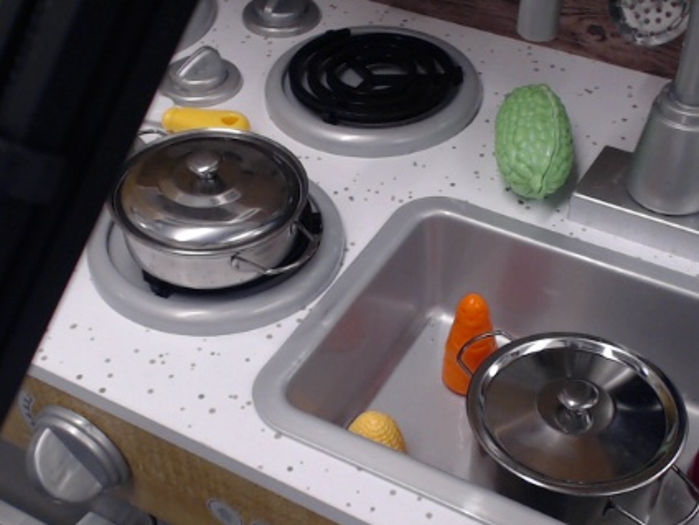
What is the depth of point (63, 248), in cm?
16.8
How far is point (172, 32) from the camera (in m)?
0.159
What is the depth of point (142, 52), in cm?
15.7
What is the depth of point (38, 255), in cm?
16.5
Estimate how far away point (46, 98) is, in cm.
15.1
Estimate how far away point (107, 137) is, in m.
0.162
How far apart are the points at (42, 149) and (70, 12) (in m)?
0.021
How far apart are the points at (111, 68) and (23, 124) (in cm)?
1.6
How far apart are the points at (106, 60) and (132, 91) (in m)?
0.008
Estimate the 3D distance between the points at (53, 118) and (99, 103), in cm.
0.8
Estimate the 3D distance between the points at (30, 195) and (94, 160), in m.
0.012
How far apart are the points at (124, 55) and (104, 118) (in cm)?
1.1
